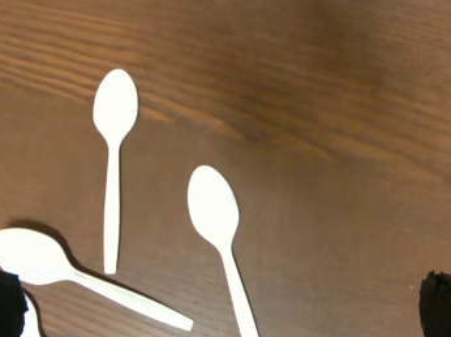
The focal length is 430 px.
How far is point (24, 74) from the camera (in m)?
0.37
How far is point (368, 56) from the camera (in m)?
0.35
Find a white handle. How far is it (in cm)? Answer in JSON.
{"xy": [125, 297], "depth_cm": 32.4}
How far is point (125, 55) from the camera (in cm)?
36.7
